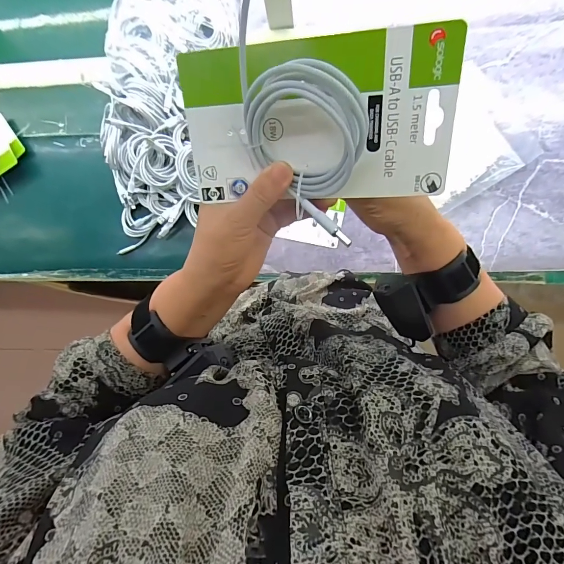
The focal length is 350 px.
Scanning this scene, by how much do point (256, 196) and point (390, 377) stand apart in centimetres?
15.3

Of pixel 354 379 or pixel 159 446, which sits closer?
pixel 159 446

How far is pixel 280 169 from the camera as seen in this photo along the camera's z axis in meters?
0.242

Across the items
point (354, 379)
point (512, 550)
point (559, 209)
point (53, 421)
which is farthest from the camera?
point (559, 209)

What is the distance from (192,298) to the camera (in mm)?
277

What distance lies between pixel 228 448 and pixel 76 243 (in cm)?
69.5

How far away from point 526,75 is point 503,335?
55.9 cm

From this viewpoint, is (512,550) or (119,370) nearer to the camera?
(512,550)

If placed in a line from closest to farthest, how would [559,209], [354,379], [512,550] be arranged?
[512,550] → [354,379] → [559,209]

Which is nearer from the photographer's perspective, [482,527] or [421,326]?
[482,527]

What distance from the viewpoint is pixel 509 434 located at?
0.777 feet

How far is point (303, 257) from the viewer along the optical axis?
0.652 m

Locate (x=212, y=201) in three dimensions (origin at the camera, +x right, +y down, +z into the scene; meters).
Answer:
(-0.054, -0.062, 0.269)

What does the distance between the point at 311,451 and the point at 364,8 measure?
73.1cm

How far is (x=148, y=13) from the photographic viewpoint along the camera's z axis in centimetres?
58.6

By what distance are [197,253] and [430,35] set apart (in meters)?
0.207

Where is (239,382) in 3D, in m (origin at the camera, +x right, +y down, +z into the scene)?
(-0.027, 0.064, 0.222)

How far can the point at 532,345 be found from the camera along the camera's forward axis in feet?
0.969

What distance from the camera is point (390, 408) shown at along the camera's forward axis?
198mm

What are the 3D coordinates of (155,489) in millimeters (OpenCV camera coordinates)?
(-60, 98, 164)

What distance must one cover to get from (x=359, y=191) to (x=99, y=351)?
0.828 feet

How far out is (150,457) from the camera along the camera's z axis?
0.175 meters

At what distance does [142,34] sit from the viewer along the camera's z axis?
580 mm
